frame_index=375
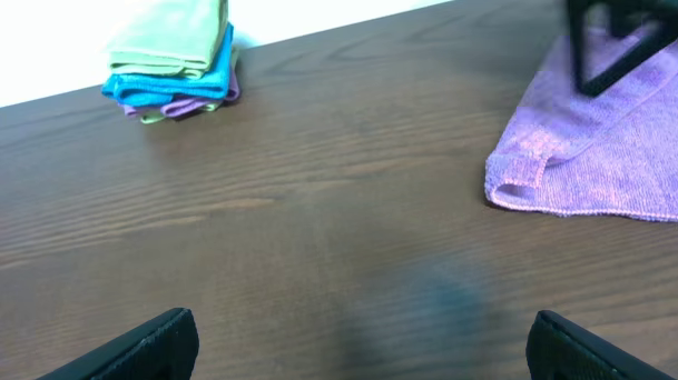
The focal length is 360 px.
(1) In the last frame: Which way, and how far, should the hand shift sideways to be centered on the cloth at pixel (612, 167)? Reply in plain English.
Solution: Seen from the wrist camera, the cloth at pixel (612, 167) is offset from the fingertips by 8.1 inches to the right.
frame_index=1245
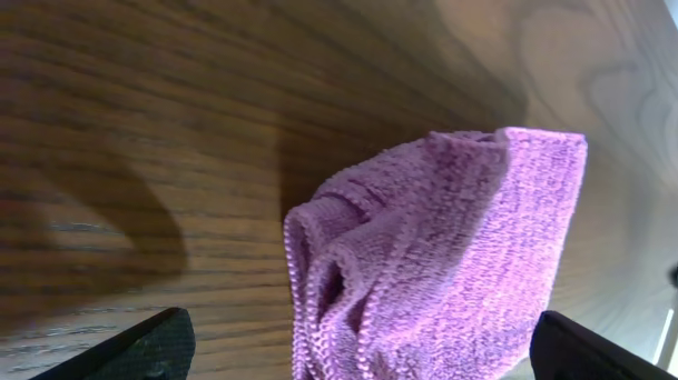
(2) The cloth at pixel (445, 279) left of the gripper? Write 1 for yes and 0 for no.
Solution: 0
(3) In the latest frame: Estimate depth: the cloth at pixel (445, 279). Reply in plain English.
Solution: Seen from the camera, the cloth at pixel (445, 279) lies at a depth of 4.5 inches.
